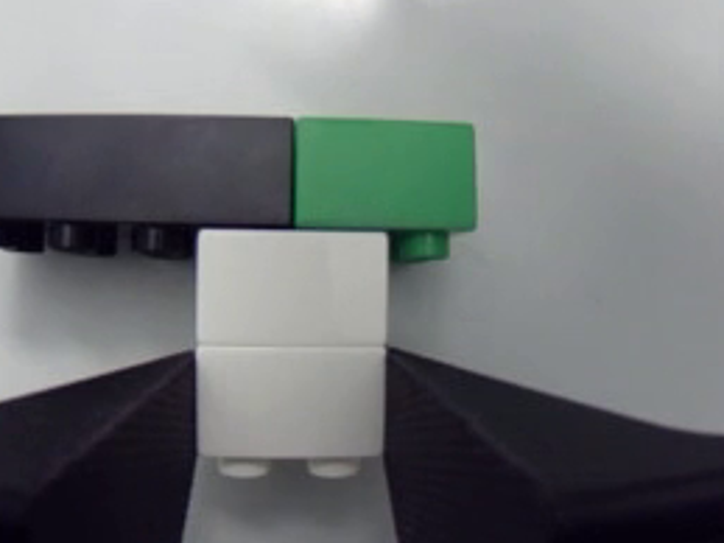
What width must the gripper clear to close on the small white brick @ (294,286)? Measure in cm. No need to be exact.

2 cm

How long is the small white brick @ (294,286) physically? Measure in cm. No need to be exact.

3 cm

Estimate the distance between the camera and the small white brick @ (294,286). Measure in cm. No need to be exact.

11 cm

